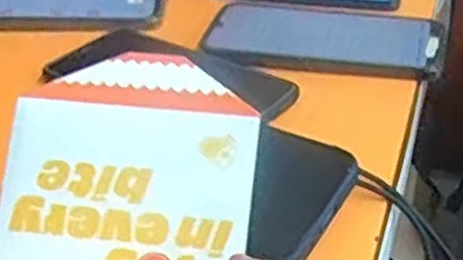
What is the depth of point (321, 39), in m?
0.555
